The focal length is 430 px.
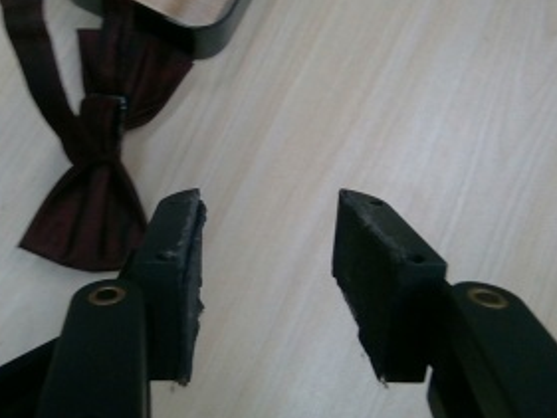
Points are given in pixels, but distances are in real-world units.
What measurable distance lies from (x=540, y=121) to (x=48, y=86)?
0.809 feet

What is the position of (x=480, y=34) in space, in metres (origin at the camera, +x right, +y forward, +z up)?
(0.113, 0.252, 0.098)

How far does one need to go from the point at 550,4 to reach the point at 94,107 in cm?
26.2

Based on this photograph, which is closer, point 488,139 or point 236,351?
point 236,351

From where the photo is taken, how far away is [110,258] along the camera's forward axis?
18.9cm

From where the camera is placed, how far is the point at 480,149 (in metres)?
0.24

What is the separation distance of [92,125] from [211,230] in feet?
0.24

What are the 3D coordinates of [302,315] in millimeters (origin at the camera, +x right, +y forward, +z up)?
(11, 210, -51)

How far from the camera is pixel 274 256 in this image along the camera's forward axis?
0.21 metres

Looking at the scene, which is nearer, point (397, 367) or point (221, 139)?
point (397, 367)

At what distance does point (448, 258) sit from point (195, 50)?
0.17m

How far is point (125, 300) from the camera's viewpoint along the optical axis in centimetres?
6.8

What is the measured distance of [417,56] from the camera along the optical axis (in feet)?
0.80

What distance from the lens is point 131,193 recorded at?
0.20m

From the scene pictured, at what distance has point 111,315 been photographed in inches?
2.52

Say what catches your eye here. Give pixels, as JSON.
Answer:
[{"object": "bow tie", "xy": [94, 173]}]

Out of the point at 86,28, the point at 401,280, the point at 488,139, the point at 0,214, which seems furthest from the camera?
the point at 488,139

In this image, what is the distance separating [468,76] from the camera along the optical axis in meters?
0.25
